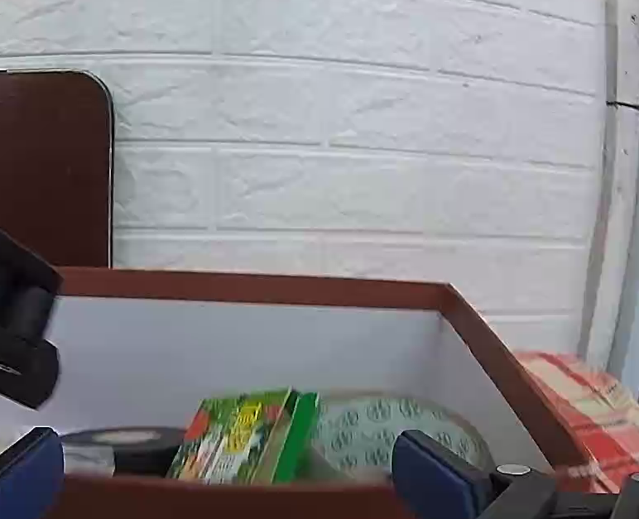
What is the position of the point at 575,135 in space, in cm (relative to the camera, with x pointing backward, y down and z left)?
(-58.4, -12.7, -26.4)

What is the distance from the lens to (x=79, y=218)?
47.0 centimetres

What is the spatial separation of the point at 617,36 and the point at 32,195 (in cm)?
58.1

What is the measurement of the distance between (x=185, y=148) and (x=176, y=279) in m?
0.205

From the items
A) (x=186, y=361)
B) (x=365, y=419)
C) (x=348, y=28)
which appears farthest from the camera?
(x=348, y=28)

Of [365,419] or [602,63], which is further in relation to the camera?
[602,63]

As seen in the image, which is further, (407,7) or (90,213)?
(407,7)

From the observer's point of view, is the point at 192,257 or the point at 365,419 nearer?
the point at 365,419

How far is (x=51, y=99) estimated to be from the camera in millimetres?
449

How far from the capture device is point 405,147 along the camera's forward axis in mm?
547

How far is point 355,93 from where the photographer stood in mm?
526

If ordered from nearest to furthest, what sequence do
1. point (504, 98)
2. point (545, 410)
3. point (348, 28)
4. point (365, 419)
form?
point (545, 410) < point (365, 419) < point (348, 28) < point (504, 98)

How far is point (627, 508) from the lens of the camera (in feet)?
0.256

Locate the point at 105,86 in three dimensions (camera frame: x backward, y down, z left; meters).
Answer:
(-0.459, -0.141, 0.168)

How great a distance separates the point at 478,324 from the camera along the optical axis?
29.6cm

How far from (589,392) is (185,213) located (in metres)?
0.366

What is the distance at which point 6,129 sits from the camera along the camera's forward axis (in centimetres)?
44.4

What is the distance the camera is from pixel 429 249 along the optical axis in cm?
57.2

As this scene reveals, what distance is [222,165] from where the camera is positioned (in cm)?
51.4

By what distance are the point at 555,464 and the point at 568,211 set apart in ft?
1.488

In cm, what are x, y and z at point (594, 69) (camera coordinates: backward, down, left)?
(-57.5, -19.6, -29.0)

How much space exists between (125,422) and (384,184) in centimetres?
31.3

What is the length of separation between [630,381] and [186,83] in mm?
549
